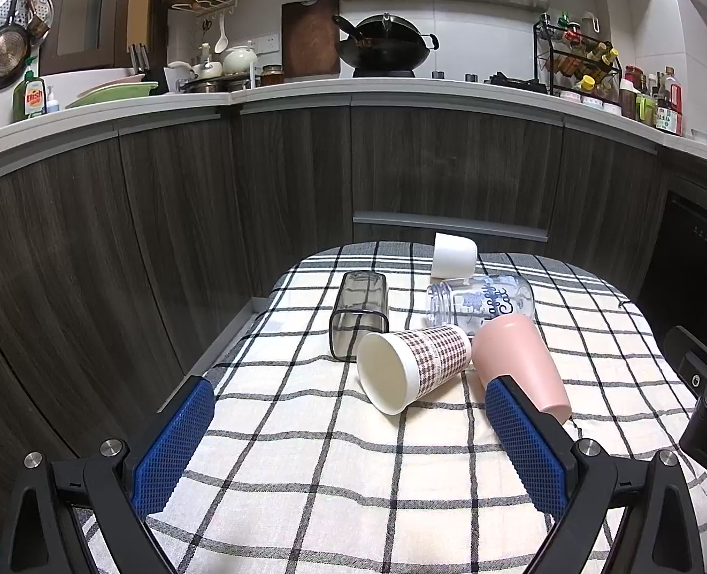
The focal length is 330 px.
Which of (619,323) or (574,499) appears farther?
(619,323)

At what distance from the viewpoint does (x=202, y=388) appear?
9.6 centimetres

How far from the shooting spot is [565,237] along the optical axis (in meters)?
0.823

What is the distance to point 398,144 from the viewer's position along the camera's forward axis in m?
0.814

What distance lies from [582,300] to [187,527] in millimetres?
560

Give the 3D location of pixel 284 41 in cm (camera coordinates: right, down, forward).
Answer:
(-30.6, -109.6, 114.6)

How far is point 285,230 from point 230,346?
43.1 centimetres

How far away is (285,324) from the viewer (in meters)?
0.393

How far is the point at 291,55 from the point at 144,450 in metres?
1.557

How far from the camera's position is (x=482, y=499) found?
0.192 m

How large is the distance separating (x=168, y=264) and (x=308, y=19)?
120.4cm

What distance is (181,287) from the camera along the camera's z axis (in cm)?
77.7

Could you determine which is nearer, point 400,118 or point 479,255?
point 479,255

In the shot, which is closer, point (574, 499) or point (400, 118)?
point (574, 499)

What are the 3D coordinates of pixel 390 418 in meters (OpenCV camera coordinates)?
(0.033, 0.115, 0.270)

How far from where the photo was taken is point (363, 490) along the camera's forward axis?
20.7cm

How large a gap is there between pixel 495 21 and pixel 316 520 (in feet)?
5.244

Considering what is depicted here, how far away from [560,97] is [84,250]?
143.7cm

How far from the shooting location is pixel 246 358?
336 millimetres

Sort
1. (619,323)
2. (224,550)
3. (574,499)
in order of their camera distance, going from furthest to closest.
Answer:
(619,323), (224,550), (574,499)

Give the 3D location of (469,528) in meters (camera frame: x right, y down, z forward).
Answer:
(0.081, 0.168, 0.173)

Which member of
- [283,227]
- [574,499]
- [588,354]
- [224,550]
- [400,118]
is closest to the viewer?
[574,499]

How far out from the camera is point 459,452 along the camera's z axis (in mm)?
234
